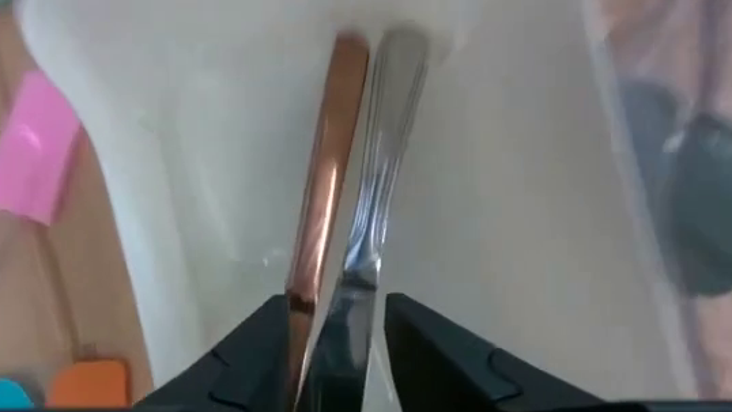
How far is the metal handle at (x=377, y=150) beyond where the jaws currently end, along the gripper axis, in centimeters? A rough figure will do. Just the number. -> 7
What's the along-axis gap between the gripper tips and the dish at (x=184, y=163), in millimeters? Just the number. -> 90
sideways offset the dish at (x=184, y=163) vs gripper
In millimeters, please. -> left: 61
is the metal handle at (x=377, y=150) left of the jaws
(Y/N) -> N
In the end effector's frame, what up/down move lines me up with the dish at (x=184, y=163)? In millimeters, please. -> up: 21
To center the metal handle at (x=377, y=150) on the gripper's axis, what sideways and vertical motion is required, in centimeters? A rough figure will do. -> right: 2, up: 3
